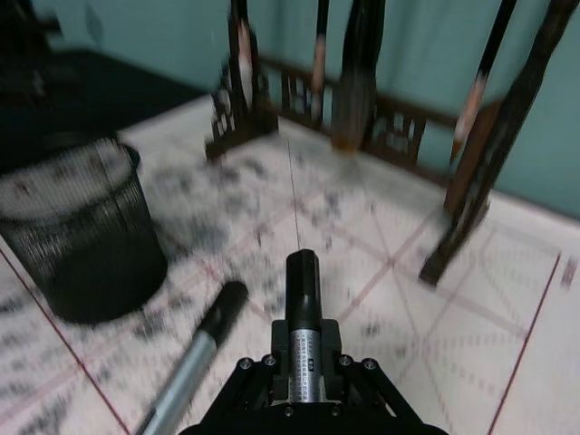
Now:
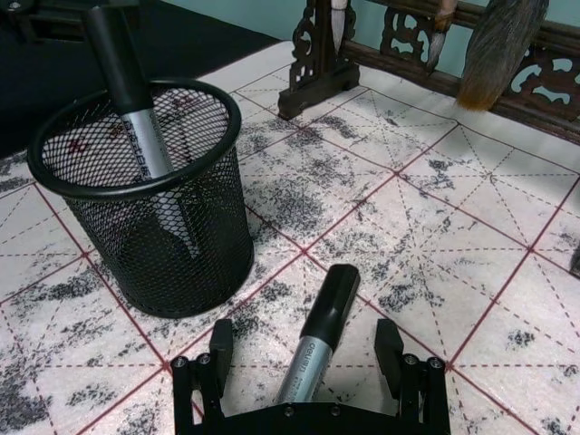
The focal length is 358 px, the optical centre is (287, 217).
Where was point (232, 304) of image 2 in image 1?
[143, 314]
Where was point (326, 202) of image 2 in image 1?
[233, 230]
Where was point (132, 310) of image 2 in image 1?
[57, 322]
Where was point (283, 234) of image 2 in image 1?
[193, 256]
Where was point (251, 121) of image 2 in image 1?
[181, 165]
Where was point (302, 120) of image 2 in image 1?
[225, 164]
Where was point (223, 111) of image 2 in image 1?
[131, 160]
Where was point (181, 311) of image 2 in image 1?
[98, 319]
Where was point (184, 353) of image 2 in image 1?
[98, 354]
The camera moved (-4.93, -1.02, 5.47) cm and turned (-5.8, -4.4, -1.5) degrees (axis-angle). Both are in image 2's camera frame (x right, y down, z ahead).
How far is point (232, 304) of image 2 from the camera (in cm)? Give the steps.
Match in image 1: (143, 314)
Lens distortion: small
Without the rotation = (143, 314) rotated by (5.8, 4.4, 1.5) degrees = (175, 271)
Parallax in x = 175 - 232 = -57 px
Pixels from centre = 175 - 287 = -112 px
Depth = (focal length * move right - pixels from centre * move ahead) / parallax = (358 * (-4.93) - (-112) * 5.47) / (-57) = (-1764.94 - (-612.64)) / (-57) = -1152.3 / (-57) = 20.2 cm
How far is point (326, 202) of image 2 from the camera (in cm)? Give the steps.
Match in image 1: (233, 230)
Lens distortion: small
Without the rotation = (233, 230) rotated by (5.8, 4.4, 1.5) degrees = (261, 193)
Parallax in x = 261 - 326 = -65 px
Pixels from centre = 261 - 287 = -26 px
Depth = (focal length * move right - pixels from centre * move ahead) / parallax = (358 * (-4.93) - (-26) * 5.47) / (-65) = (-1764.94 - (-142.22)) / (-65) = -1622.72 / (-65) = 25.0 cm
